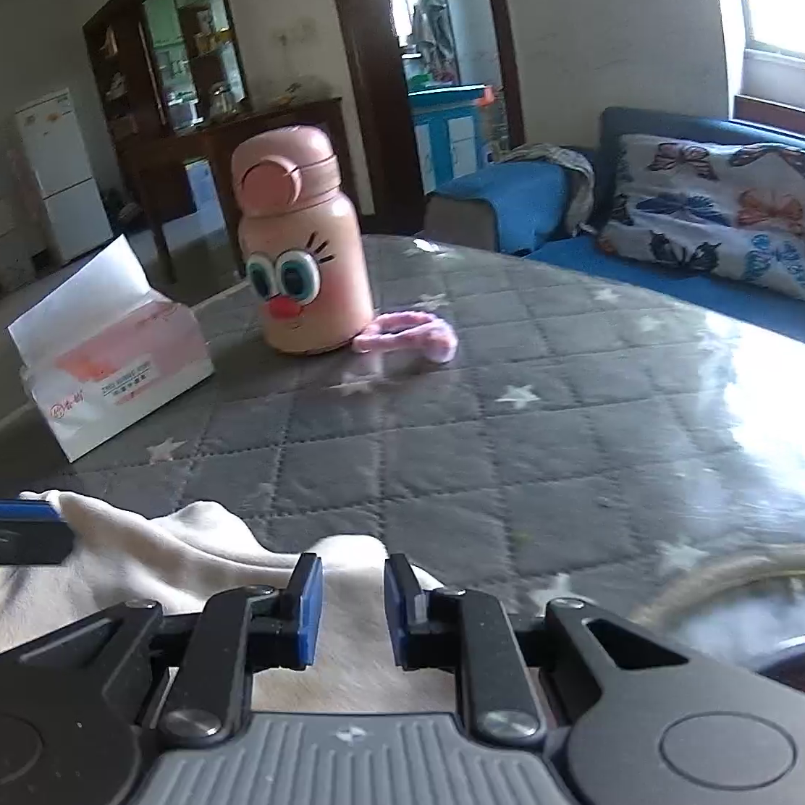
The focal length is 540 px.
Input: Find the true width of the pink toy bottle. In cm, please. Answer in a sentence.
Output: The pink toy bottle is roughly 7.9 cm across.
Input: what depth is the tissue box at
In cm, please. Answer in a sentence.
Output: The range from the camera to the tissue box is 32.0 cm.
Input: How far apart, point to point, are the tissue box at (106, 348) and the pink toy bottle at (300, 237) (cm)? Answer in a sentence.
Output: As the crow flies, the tissue box at (106, 348) to the pink toy bottle at (300, 237) is 14.3 cm.
